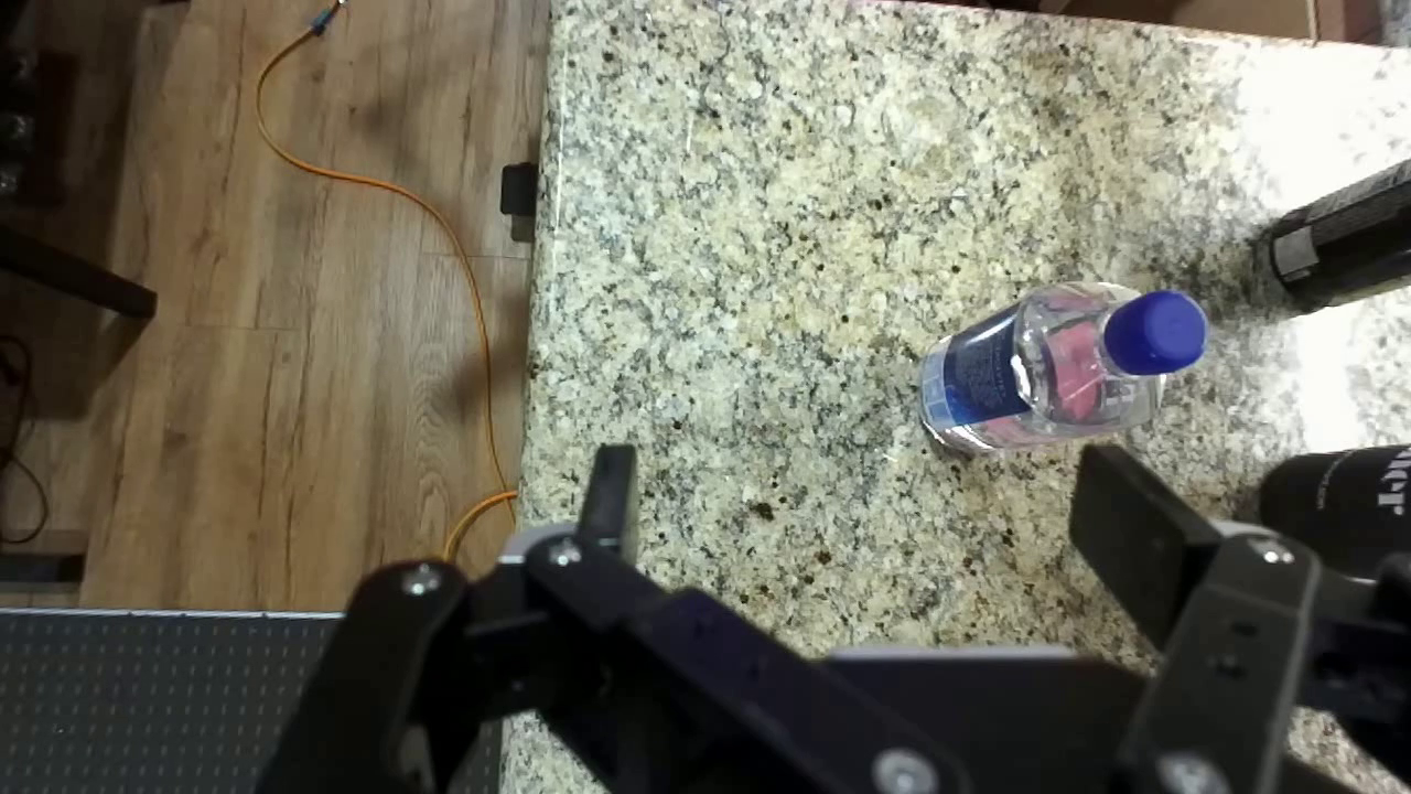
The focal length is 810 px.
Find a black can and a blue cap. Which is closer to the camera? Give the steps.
Black can: pixel (1335, 246), depth: about 44.8 cm
Blue cap: pixel (1153, 334), depth: about 29.0 cm
Comparison: 29.0 < 44.8
Closer: blue cap
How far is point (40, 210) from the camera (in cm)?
125.4
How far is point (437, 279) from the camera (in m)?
1.297
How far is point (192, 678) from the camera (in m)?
1.178
